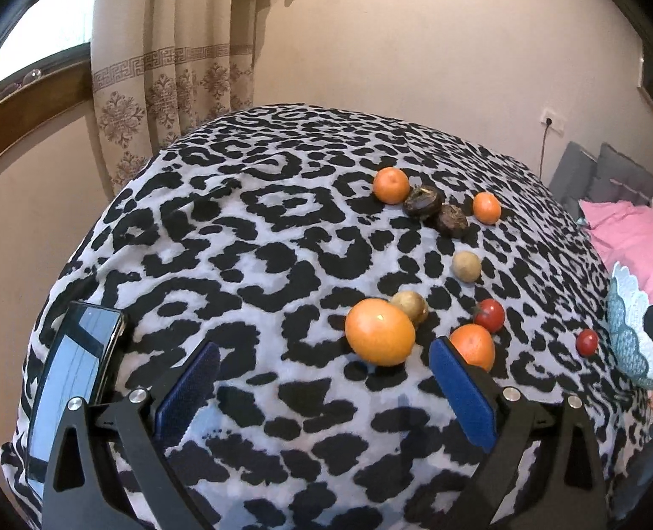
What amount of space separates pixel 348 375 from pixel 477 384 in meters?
0.09

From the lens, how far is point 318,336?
0.16 m

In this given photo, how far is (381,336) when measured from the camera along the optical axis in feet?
0.46

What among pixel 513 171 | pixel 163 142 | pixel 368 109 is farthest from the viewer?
pixel 368 109

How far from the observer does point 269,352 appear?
0.15 metres

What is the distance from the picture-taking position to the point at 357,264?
0.682 ft

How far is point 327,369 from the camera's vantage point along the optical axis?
147 mm

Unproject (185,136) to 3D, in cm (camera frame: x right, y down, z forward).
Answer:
(-21.9, -20.0, 32.7)

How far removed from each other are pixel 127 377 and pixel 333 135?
40.6 centimetres

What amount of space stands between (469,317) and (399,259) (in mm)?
78

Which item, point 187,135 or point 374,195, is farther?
point 187,135

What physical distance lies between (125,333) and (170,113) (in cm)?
60.4

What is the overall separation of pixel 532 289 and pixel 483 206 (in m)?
0.11

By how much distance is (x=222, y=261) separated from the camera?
19.2cm

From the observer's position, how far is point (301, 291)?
7.23 inches

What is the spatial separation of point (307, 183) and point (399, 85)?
41.07 inches

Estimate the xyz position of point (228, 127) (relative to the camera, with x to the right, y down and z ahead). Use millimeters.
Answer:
(-156, -219, 354)

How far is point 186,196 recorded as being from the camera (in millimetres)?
227

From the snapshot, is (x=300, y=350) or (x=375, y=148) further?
(x=375, y=148)

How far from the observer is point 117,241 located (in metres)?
0.18

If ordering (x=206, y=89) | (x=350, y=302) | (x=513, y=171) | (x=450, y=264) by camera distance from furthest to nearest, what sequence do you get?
(x=206, y=89) > (x=513, y=171) > (x=450, y=264) > (x=350, y=302)

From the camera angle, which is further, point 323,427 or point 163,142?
point 163,142

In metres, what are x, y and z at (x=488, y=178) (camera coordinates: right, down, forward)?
(0.280, -0.150, 0.371)
